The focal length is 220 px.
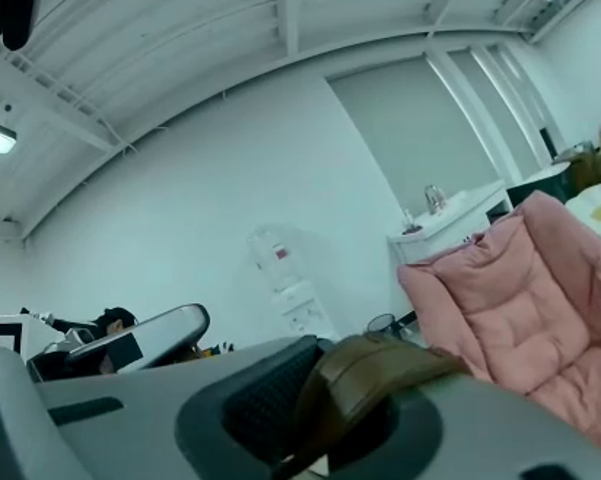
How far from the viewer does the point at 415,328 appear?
5.360 feet

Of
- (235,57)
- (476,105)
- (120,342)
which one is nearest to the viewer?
(120,342)

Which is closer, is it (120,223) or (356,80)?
(120,223)

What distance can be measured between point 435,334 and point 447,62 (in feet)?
10.348

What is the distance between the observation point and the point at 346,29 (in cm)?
169.5

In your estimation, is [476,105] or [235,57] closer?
[235,57]

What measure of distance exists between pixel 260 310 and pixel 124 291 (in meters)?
1.321

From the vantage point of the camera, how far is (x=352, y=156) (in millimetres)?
1818

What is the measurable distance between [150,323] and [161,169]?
85.10 inches

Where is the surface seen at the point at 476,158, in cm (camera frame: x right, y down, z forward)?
(194.3, -90.4, 192.5)

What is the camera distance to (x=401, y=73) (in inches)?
78.45

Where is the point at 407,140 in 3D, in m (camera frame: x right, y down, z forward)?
(1.054, -0.984, 1.909)

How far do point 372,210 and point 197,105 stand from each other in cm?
192.8

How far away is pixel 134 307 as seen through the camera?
5.712 ft

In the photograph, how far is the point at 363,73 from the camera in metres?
1.977

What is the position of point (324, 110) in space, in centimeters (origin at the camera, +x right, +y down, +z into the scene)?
(21.3, -120.5, 184.2)

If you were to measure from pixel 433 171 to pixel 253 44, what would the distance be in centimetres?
210.8

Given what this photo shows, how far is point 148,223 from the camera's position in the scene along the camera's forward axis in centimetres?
178.0

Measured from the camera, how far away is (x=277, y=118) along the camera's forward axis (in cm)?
182.6

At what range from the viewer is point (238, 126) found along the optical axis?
1.819 metres

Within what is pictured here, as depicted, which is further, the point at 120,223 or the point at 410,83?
the point at 410,83

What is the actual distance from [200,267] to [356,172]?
1553mm

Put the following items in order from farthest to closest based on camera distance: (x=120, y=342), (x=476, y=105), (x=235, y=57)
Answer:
(x=476, y=105) > (x=235, y=57) > (x=120, y=342)
